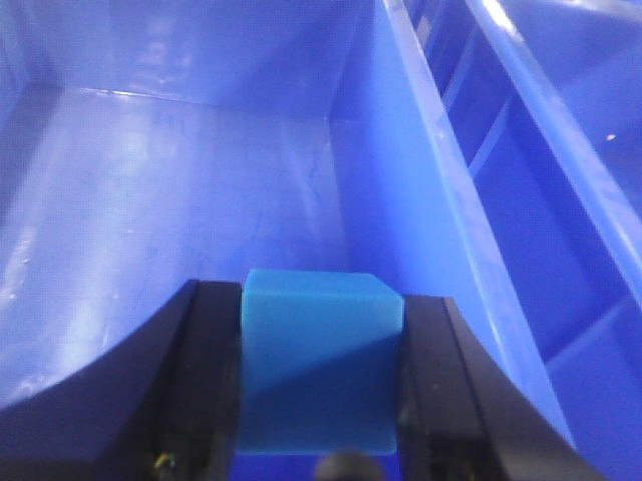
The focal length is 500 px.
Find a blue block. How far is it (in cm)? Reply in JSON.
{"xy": [322, 331], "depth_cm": 9.7}
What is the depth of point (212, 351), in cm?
8.6
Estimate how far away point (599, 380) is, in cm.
29.2
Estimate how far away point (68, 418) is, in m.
0.06
